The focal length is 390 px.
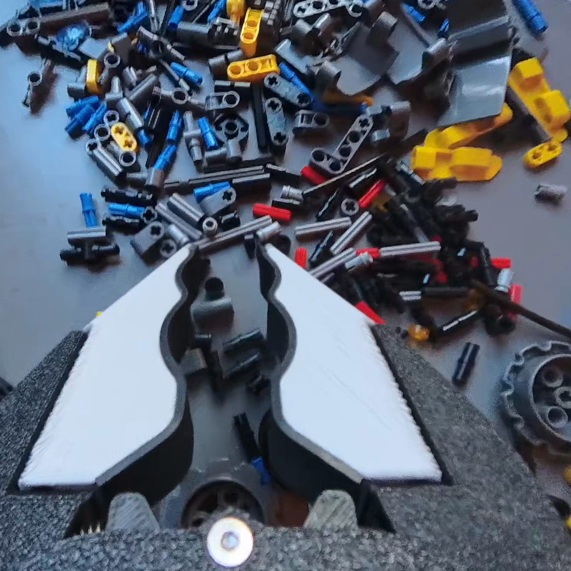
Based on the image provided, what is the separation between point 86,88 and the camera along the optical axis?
0.167 metres

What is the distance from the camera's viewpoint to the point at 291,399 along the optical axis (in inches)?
3.05

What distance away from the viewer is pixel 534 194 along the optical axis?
0.187 metres

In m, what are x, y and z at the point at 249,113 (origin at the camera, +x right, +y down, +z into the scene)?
(-0.019, -0.079, 0.181)

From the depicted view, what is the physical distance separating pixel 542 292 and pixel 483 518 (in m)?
0.139

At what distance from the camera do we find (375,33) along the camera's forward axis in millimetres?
181

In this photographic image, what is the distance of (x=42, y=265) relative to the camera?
153 mm

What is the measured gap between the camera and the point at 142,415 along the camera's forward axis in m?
0.070

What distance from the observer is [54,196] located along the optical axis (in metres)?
0.161

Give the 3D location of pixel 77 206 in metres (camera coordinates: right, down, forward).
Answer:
(-0.092, -0.035, 0.161)

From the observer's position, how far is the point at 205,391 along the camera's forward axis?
5.94 inches

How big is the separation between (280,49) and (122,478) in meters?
0.185

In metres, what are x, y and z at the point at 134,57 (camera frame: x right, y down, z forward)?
(-0.071, -0.105, 0.173)

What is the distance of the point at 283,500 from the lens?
0.461 ft
